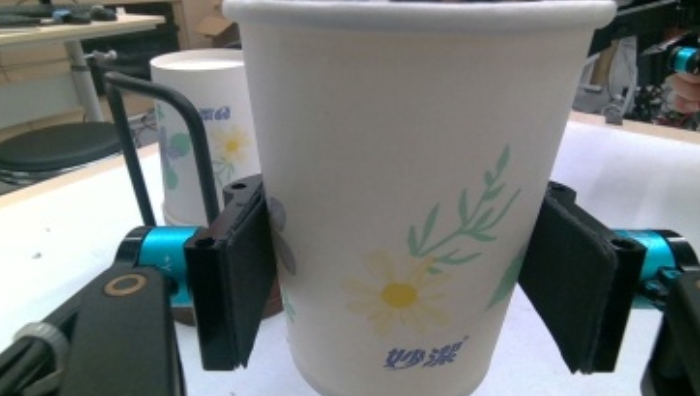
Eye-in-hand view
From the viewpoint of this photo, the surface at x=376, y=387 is 8.7 centimeters away.
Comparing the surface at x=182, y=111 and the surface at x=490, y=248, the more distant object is the surface at x=182, y=111.
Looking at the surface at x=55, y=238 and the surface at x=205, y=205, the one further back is the surface at x=55, y=238.
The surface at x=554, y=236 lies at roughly 7.8 centimeters from the camera.
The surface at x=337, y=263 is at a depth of 7.4 centimeters.
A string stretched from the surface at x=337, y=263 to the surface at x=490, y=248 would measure 2.6 centimeters.
